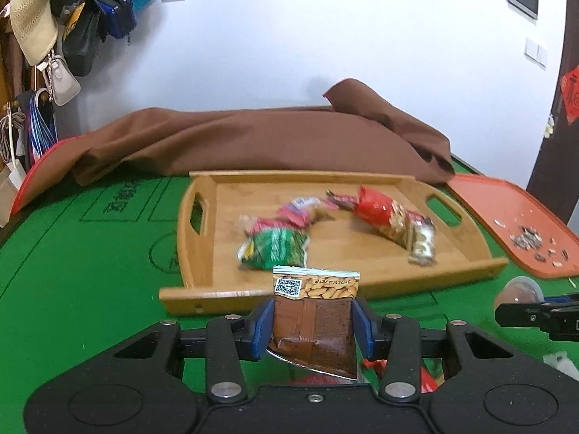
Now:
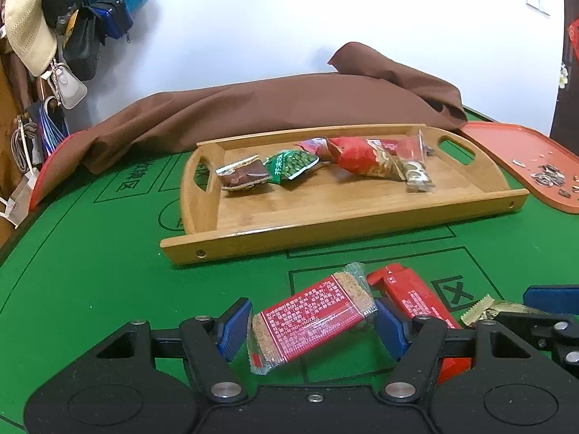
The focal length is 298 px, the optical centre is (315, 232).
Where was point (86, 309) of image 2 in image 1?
[78, 348]
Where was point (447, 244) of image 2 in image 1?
[428, 311]
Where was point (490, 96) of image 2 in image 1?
[475, 142]
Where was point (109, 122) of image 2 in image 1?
[102, 133]
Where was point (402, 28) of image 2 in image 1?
[400, 68]
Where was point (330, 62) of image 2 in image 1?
[325, 95]
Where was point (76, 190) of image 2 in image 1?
[61, 201]
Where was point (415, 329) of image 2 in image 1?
on the gripper
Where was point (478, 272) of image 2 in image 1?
hidden
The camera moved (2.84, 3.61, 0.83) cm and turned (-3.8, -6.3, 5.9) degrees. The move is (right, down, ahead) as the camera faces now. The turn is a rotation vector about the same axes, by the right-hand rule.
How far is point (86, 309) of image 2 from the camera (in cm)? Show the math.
Same point in image 1: (78, 348)
Lens distortion: too large to triangulate
Depth ≈ 18.8 cm
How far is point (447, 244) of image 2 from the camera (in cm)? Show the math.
Same point in image 1: (428, 311)
Lens distortion: too large to triangulate
Depth ≈ 24.9 cm
